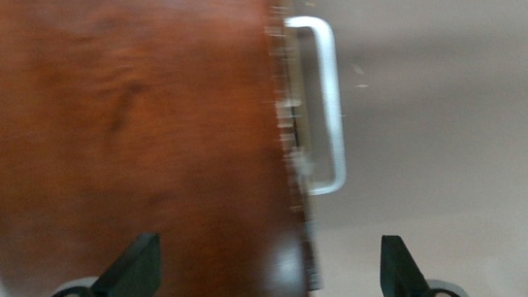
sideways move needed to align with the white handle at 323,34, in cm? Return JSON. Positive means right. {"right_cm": 3.5}
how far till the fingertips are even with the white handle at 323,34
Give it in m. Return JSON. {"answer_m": 0.170}
